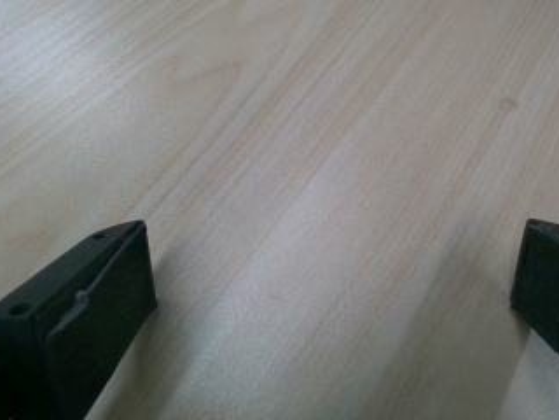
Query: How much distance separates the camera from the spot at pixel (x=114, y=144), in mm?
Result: Approximately 125 mm.
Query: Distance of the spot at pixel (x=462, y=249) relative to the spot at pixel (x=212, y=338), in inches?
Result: Approximately 2.9 in.
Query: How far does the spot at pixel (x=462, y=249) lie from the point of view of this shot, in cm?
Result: Approximately 10.6 cm.
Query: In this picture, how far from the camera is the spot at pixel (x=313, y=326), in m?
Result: Approximately 0.098 m.
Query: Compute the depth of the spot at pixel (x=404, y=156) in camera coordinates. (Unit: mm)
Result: Approximately 120 mm.
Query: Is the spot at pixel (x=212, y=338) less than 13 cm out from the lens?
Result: Yep.
